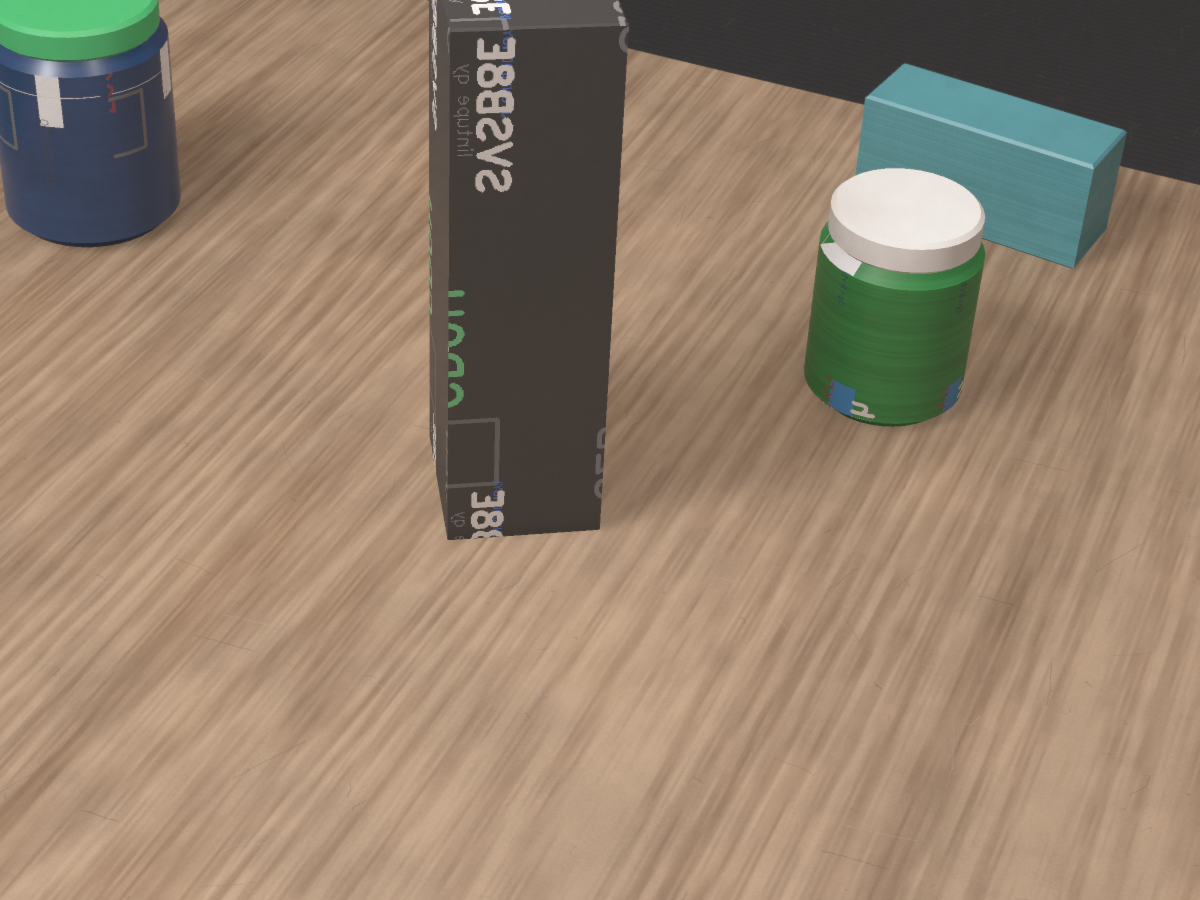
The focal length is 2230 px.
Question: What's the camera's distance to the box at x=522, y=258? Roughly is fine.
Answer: 82 centimeters

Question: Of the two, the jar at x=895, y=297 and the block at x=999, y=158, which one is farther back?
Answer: The block

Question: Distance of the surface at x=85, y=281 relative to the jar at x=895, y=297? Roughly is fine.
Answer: 38 centimeters

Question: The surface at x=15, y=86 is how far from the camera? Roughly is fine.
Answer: 100 centimeters

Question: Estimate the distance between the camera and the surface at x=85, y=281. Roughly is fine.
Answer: 103 centimeters

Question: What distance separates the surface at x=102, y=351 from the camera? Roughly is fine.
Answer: 99 centimeters

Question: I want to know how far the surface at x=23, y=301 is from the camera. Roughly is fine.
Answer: 102 centimeters

